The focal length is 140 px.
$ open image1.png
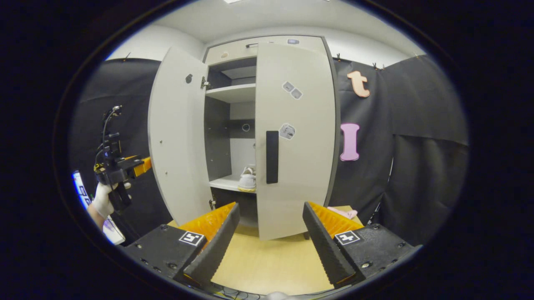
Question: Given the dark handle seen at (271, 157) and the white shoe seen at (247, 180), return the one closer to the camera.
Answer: dark handle

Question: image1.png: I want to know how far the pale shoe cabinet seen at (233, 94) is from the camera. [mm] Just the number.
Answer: 518

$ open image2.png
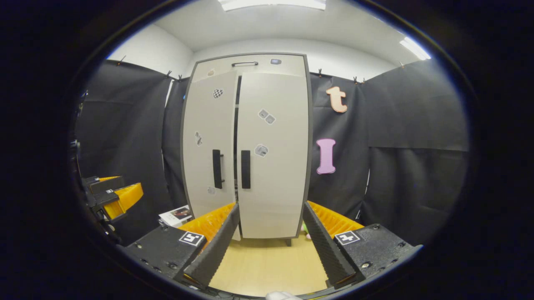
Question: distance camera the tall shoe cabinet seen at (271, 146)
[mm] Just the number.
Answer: 445

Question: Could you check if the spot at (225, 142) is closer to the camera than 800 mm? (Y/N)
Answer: Y

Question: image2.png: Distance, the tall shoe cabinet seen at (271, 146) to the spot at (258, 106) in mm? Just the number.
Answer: 159

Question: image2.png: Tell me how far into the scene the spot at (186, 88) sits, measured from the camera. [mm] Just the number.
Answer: 964

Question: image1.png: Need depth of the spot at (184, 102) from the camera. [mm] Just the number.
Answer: 353

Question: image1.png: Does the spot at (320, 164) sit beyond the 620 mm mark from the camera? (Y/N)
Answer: N

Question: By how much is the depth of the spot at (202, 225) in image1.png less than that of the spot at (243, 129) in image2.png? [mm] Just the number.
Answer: 333

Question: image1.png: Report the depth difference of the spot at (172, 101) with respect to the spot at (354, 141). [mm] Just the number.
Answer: -577

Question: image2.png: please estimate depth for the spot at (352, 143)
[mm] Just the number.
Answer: 998

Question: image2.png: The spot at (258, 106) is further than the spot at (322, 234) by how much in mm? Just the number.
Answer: 342

